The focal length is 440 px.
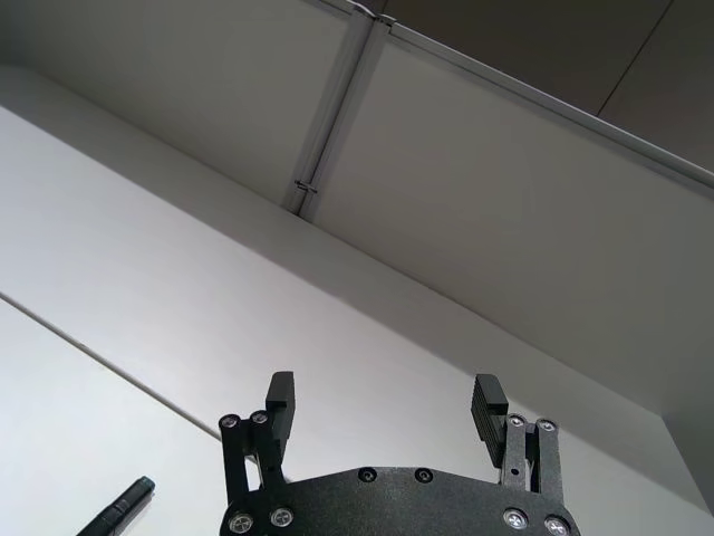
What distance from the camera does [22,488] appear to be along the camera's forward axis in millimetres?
286

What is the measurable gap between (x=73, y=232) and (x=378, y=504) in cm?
56.0

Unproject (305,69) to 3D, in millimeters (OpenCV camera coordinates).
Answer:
(-95, -349, 763)

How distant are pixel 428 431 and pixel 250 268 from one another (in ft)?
1.07

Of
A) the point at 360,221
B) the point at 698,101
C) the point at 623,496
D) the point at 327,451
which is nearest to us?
the point at 327,451

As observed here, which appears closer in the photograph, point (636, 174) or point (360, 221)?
point (636, 174)

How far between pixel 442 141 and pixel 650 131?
1796 mm

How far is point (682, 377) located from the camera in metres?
0.77

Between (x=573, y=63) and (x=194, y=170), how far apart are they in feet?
6.35

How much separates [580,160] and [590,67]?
1686 millimetres

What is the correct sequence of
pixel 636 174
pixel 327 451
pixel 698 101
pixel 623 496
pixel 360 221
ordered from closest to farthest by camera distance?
pixel 327 451 → pixel 623 496 → pixel 636 174 → pixel 360 221 → pixel 698 101

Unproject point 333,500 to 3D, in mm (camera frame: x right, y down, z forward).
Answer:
(-7, 59, 110)

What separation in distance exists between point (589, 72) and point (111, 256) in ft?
7.30

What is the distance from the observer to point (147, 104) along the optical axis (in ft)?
2.87

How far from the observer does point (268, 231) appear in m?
0.76

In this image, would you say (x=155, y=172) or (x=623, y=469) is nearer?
(x=623, y=469)

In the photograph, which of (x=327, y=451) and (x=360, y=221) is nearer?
(x=327, y=451)

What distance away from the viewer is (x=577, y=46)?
6.567ft

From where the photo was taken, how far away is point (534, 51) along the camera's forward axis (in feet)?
6.76

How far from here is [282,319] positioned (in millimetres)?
563

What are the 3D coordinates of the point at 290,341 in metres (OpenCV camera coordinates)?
(-0.083, 0.087, 0.532)

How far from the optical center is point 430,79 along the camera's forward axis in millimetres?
717

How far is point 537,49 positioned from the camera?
2.06 metres
